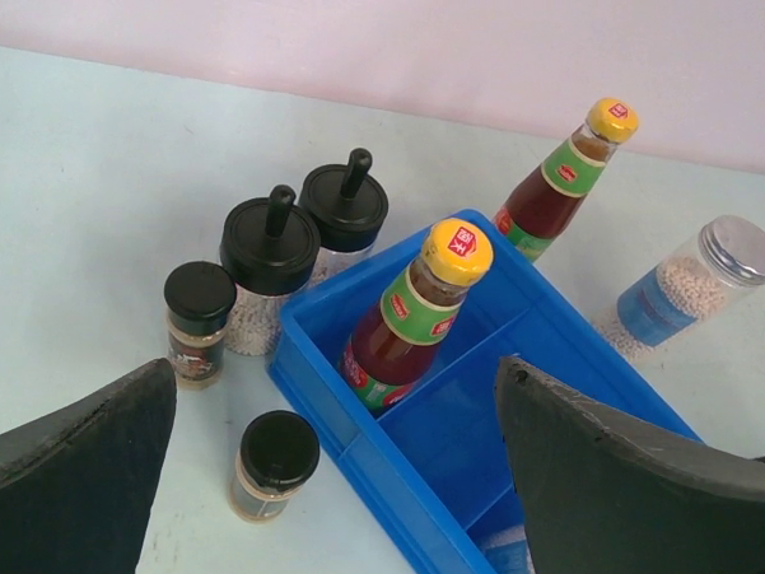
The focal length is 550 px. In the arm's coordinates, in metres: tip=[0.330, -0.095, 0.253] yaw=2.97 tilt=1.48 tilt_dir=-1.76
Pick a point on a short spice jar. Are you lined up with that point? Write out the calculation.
Short spice jar: pixel (275, 465)
Spot straight below the gripper: (240, 545)
Offset right in the image ≈ 0.004 m
Offset up in the image ≈ 0.019 m
Image right, in the arm's axes = (cos(yaw), sin(yaw)) = (cos(2.97), sin(2.97)) = (-0.985, 0.171)
Image up, in the arm's axes = (-sin(yaw), cos(yaw)) = (-0.171, -0.985)
Move = offset right × image right + offset up × image up = 0.004 × (-0.985, 0.171) + 0.019 × (-0.171, -0.985) = (-0.007, -0.018) m
Goal = tip + move = (0.330, -0.095) + (-0.007, -0.018) = (0.323, -0.113) m
Length of the move = √((-0.007)² + (-0.018)²) = 0.019 m
Lined up (within 0.02 m)? 0.019 < 0.02, so yes
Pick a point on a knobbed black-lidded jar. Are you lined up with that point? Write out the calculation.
Knobbed black-lidded jar: pixel (269, 261)
Spot straight below the gripper: (240, 545)
Offset right in the image ≈ -0.009 m (measured parallel to the ground, though from here the point appears right of the landing spot)
Offset up in the image ≈ 0.140 m
Image right, in the arm's axes = (cos(yaw), sin(yaw)) = (cos(2.97), sin(2.97)) = (-0.985, 0.171)
Image up, in the arm's axes = (-sin(yaw), cos(yaw)) = (-0.171, -0.985)
Move = offset right × image right + offset up × image up = -0.009 × (-0.985, 0.171) + 0.140 × (-0.171, -0.985) = (-0.015, -0.139) m
Goal = tip + move = (0.330, -0.095) + (-0.015, -0.139) = (0.315, -0.234) m
Length of the move = √((-0.015)² + (-0.139)²) = 0.140 m
Lined up (within 0.02 m)? 0.140 ≥ 0.02, so no
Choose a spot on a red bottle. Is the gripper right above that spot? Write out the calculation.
Red bottle: pixel (409, 325)
Spot straight below the gripper: (240, 545)
Offset right in the image ≈ 0.066 m
Offset up in the image ≈ 0.088 m
Image right, in the arm's axes = (cos(yaw), sin(yaw)) = (cos(2.97), sin(2.97)) = (-0.985, 0.171)
Image up, in the arm's axes = (-sin(yaw), cos(yaw)) = (-0.171, -0.985)
Move = offset right × image right + offset up × image up = 0.066 × (-0.985, 0.171) + 0.088 × (-0.171, -0.985) = (-0.080, -0.075) m
Goal = tip + move = (0.330, -0.095) + (-0.080, -0.075) = (0.250, -0.170) m
Length of the move = √((-0.080)² + (-0.075)²) = 0.110 m
Lined up (within 0.02 m)? 0.110 ≥ 0.02, so no
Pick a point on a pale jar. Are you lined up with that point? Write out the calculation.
Pale jar: pixel (681, 287)
Spot straight below the gripper: (240, 545)
Offset right in the image ≈ 0.313 m
Offset up in the image ≈ 0.182 m
Image right, in the arm's axes = (cos(yaw), sin(yaw)) = (cos(2.97), sin(2.97)) = (-0.985, 0.171)
Image up, in the arm's axes = (-sin(yaw), cos(yaw)) = (-0.171, -0.985)
Move = offset right × image right + offset up × image up = 0.313 × (-0.985, 0.171) + 0.182 × (-0.171, -0.985) = (-0.339, -0.126) m
Goal = tip + move = (0.330, -0.095) + (-0.339, -0.126) = (-0.009, -0.221) m
Length of the move = √((-0.339)² + (-0.126)²) = 0.362 m
Lined up (within 0.02 m)? 0.362 ≥ 0.02, so no
